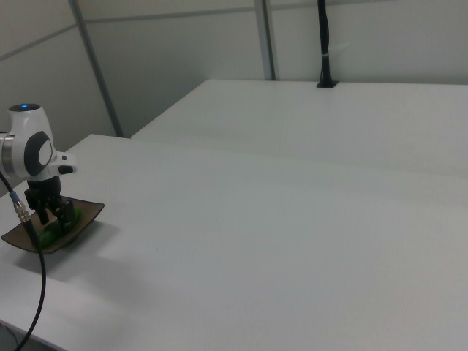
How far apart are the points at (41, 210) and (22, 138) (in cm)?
30.4
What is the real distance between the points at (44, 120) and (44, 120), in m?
0.003
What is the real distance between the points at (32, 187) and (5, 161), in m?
0.170
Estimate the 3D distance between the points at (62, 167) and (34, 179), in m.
0.071
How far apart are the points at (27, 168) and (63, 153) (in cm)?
18.3
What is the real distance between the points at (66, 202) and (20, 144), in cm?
23.1
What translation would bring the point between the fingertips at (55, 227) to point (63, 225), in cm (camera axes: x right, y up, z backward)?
3.5, 0.8, 3.4
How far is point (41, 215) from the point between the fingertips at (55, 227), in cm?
4.9
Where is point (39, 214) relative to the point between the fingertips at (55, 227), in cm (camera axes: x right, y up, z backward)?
-3.7, 3.5, 1.4
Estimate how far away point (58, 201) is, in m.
1.127
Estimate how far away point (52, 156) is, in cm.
107.1
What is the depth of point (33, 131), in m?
0.978
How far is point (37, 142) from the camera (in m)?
0.962
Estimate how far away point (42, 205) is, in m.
1.162
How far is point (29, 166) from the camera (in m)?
0.949
